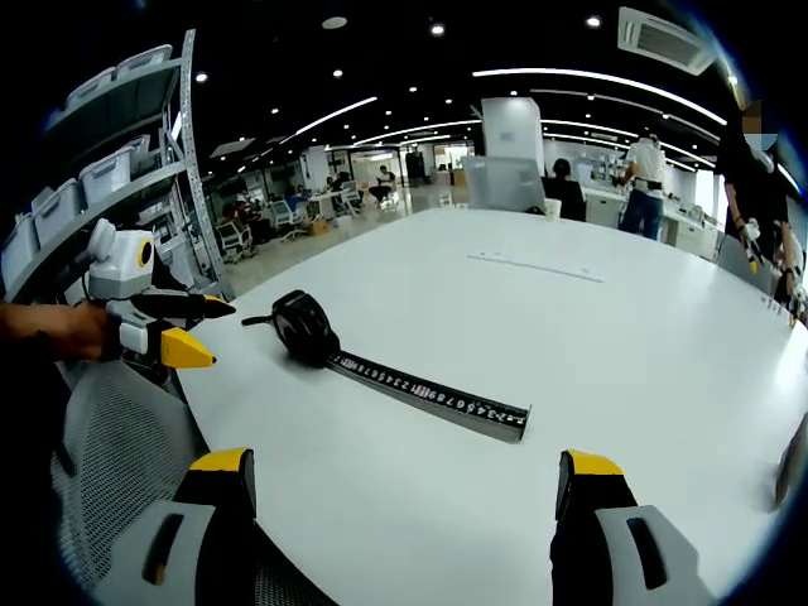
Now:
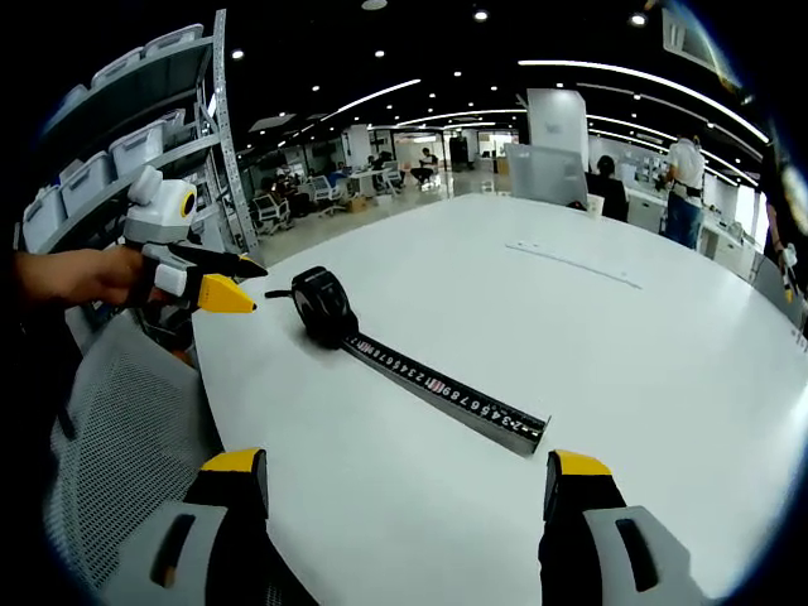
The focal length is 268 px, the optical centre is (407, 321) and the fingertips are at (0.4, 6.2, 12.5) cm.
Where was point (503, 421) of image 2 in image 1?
[488, 414]
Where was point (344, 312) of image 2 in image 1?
[325, 332]
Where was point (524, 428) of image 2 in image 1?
[509, 419]
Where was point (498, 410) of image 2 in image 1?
[482, 406]
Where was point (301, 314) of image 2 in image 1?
[282, 338]
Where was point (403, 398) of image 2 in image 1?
[390, 406]
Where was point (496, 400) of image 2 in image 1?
[480, 397]
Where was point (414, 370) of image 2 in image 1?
[399, 379]
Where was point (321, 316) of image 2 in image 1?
[304, 337]
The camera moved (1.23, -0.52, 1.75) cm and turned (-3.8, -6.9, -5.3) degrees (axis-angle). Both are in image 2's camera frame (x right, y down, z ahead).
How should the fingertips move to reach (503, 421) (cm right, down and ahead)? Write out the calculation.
In image 1: (488, 414)
Lens distortion: too large to triangulate
Estimated depth ≈ 19.0 cm
Right of the camera ≈ 7.5 cm
Down from the camera ≈ 7.8 cm
From the fingertips = (right, down, depth) - fingertips = (7.5, 7.8, 19.0) - (0.4, 6.2, 12.5) = (7.1, 1.6, 6.5) cm
If I closed now, would that point be between the fingertips? no
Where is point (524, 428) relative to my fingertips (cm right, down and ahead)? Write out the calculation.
In image 1: (509, 419)
Lens distortion: too large to triangulate
Estimated depth ≈ 17.9 cm
Right of the camera ≈ 9.0 cm
Down from the camera ≈ 8.2 cm
From the fingertips = (right, down, depth) - fingertips = (9.0, 8.2, 17.9) - (0.4, 6.2, 12.5) = (8.6, 2.0, 5.4) cm
If I closed now, would that point be between the fingertips? no
